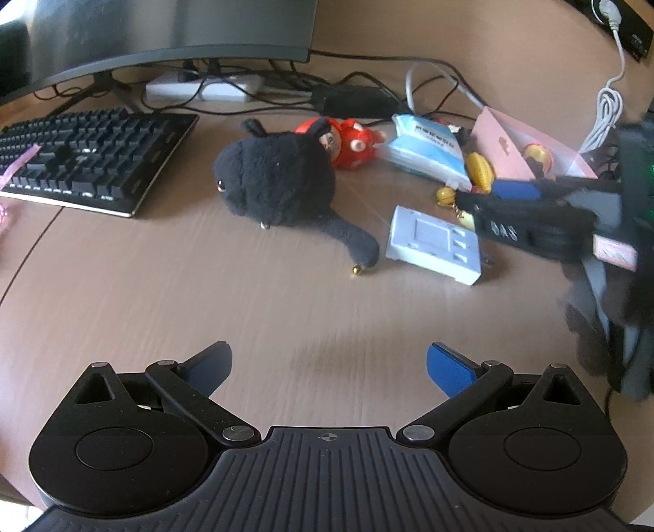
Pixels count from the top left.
Input: Does the camera see the blue tissue pack from a shorter distance than the spot at pixel 507,329?
Output: No
Input: Where in the image can you see the red doll?
Output: 353,143
Input: What is the distance between the camera and the spot at pixel 280,335? Use inches. A rough figure will do. Answer in a sentence.
Output: The spot at pixel 280,335 has a depth from the camera of 7 inches.
Input: the depth at the keyboard? Use inches. A rough figure will do. Answer in a sentence.
Output: In this image, the depth of the keyboard is roughly 8 inches.
Input: Where in the image do you see the black plush cat, and how far from the camera (in inches)?
Output: 278,180, 8 inches
